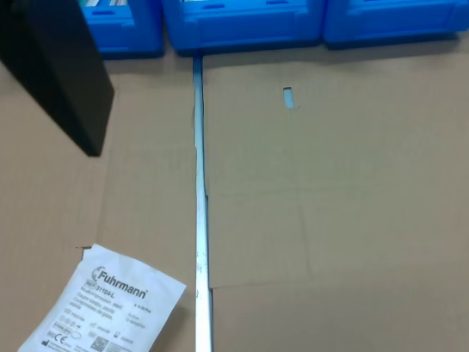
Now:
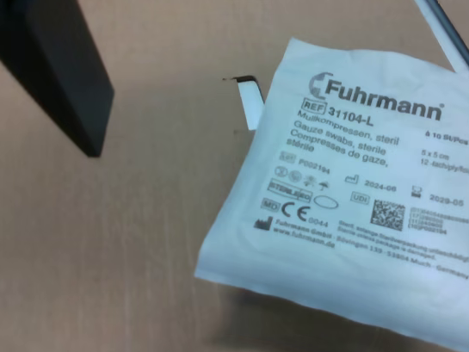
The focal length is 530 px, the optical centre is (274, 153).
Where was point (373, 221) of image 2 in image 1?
[91, 346]
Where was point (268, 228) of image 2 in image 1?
[46, 345]
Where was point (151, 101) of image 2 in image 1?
[35, 257]
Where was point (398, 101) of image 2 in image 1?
[129, 286]
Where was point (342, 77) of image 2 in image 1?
[108, 270]
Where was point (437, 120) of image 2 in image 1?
[142, 298]
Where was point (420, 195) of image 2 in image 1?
[117, 336]
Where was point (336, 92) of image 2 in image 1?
[103, 278]
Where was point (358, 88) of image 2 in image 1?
[113, 277]
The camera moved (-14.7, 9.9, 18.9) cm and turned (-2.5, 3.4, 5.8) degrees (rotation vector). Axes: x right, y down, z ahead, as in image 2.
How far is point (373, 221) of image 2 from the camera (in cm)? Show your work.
Same point in image 1: (91, 346)
Lens distortion: small
Corrected for the turn = (91, 346) rotated by (2.5, -3.4, -5.8) degrees = (78, 343)
Shift in x = 78 - 373 = -295 px
Pixels from centre = 78 - 274 = -196 px
Depth = (focal length * move right - pixels from centre * move ahead) / shift = (530 * (-14.7) - (-196) * 18.9) / (-295) = (-7791 - (-3704.4)) / (-295) = -4086.6 / (-295) = 13.9 cm
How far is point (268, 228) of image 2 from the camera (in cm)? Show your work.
Same point in image 1: (46, 345)
Lens distortion: small
Corrected for the turn = (46, 345) rotated by (2.5, -3.4, -5.8) degrees = (32, 348)
Shift in x = 32 - 268 = -236 px
Pixels from centre = 32 - 274 = -242 px
Depth = (focal length * move right - pixels from centre * move ahead) / shift = (530 * (-14.7) - (-242) * 18.9) / (-236) = (-7791 - (-4573.8)) / (-236) = -3217.2 / (-236) = 13.6 cm
